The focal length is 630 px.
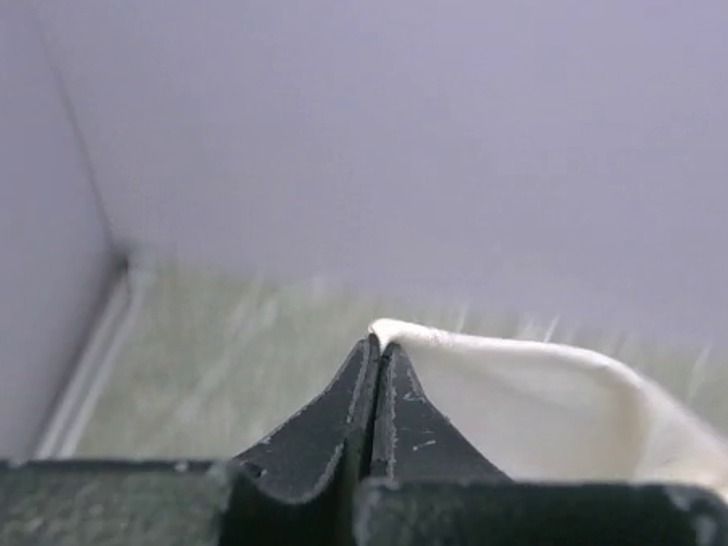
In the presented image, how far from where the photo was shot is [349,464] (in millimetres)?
80

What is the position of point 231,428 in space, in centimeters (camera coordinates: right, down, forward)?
(-12.3, 14.6, 60.0)

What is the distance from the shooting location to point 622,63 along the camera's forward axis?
0.458 metres

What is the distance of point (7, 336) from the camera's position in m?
0.562

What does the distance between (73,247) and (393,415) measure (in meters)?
0.627

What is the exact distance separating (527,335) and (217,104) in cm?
39.5

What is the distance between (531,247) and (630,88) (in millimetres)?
198

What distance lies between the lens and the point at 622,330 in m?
0.700

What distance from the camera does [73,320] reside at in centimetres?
67.0

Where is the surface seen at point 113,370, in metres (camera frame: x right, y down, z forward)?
(-0.241, 0.095, 0.628)

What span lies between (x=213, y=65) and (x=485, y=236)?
11.61 inches

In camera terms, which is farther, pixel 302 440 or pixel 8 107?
pixel 8 107

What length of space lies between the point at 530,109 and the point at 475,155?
6.7 cm

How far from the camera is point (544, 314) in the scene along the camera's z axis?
70.5 centimetres

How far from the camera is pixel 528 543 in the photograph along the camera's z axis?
3.1 cm

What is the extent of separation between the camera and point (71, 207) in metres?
0.634

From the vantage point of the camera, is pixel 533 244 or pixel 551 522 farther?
pixel 533 244

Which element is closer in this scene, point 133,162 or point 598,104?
point 598,104

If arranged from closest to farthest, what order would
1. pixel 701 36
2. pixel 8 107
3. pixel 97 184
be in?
1. pixel 701 36
2. pixel 8 107
3. pixel 97 184

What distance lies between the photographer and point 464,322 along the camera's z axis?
0.691 metres

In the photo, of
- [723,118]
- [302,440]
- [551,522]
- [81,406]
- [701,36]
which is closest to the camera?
[551,522]

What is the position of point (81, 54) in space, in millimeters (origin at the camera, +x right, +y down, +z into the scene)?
(-236, -183, 547)

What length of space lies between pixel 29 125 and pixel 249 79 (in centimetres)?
18.7
